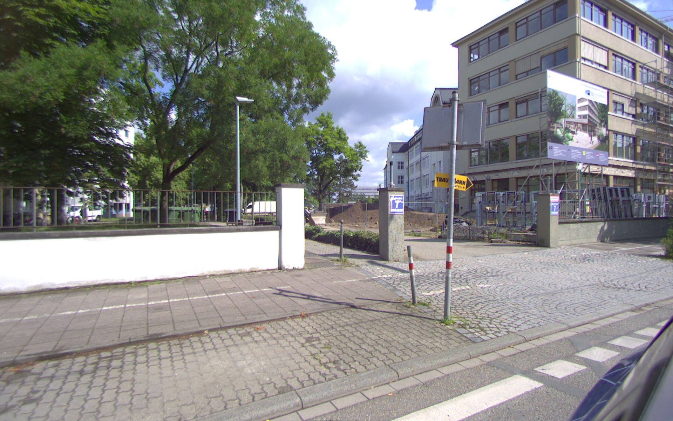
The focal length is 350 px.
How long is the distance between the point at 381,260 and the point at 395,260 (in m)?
0.43

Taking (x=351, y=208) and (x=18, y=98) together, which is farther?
(x=351, y=208)

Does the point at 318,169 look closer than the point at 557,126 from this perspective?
No

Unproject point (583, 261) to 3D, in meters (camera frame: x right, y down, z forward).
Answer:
(7.30, 1.52, 10.09)

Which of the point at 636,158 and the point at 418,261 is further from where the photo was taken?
the point at 636,158

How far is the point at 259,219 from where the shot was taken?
785 centimetres

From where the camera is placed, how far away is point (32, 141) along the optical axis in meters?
12.1

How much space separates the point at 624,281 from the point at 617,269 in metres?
1.56

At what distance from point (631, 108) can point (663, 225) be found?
24.9m

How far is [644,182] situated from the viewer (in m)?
36.6

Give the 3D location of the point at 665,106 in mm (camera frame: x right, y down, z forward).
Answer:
(35936, -10351, 37464)

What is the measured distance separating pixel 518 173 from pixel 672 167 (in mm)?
20087

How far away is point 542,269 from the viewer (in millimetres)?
8774

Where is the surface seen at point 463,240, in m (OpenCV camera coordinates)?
(5.92, 1.46, 15.73)

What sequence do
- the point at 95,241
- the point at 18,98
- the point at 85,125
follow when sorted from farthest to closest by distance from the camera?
the point at 85,125 > the point at 18,98 > the point at 95,241

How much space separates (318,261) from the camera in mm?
8755

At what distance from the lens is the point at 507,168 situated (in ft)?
121

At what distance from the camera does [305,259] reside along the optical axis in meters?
8.89

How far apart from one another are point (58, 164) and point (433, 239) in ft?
49.0

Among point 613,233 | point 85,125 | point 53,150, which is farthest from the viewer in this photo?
point 613,233

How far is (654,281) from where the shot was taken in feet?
25.1

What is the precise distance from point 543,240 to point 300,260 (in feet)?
33.0

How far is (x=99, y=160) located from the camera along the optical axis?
41.1 feet
